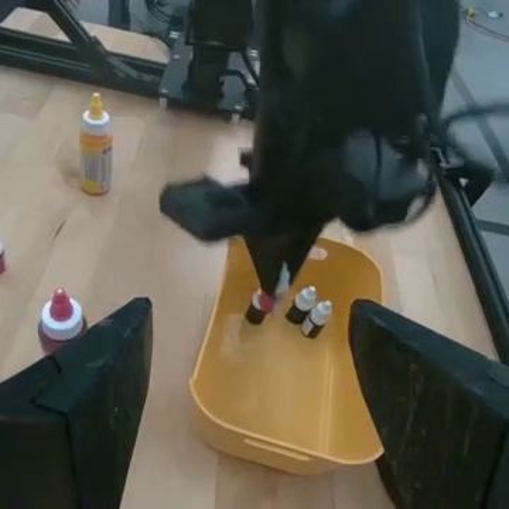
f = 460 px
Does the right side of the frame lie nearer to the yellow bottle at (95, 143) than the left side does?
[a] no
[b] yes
[a]

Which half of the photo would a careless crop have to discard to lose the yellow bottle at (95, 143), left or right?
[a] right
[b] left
[b]

